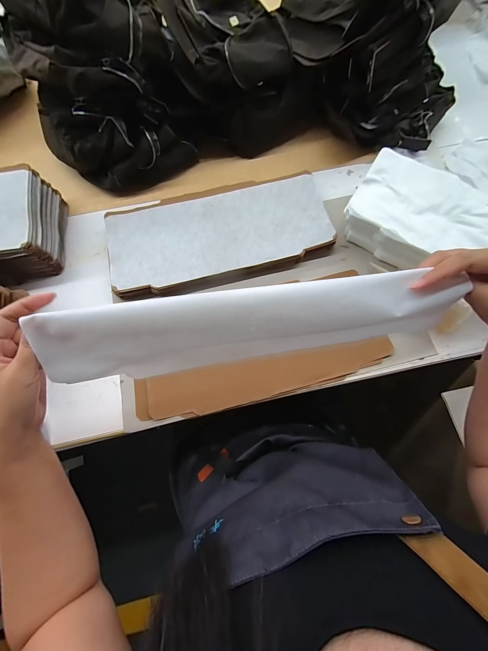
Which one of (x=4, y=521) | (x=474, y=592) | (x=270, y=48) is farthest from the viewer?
(x=270, y=48)

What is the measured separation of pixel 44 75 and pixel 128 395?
0.53 m

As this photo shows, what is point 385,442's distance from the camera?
0.71 m

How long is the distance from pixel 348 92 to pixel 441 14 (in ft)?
0.52

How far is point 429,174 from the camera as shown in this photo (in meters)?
0.47

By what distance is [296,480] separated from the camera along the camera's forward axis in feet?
0.90

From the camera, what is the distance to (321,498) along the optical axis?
0.25 metres

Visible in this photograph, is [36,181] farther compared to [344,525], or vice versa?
[36,181]

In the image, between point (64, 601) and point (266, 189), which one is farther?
point (266, 189)

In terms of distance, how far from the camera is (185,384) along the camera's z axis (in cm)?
43.4

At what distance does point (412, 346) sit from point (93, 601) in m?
0.55

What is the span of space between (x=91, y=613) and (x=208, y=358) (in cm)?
26.9

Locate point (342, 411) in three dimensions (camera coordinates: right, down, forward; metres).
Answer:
(0.220, 0.192, 0.574)

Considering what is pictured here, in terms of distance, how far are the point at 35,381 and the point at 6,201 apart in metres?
0.40

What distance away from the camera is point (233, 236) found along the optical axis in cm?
49.7

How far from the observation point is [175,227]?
1.654 ft

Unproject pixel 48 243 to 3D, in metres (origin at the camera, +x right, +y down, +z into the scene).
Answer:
(-0.367, -0.154, 0.483)

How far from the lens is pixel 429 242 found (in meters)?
0.44

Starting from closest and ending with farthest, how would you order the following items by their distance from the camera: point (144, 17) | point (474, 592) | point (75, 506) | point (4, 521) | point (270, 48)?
point (474, 592) < point (4, 521) < point (75, 506) < point (144, 17) < point (270, 48)

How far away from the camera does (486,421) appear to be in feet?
1.09

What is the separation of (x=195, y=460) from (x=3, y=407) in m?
0.35

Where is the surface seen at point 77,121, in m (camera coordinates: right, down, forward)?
(-0.317, -0.388, 0.488)

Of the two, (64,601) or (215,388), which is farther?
(215,388)
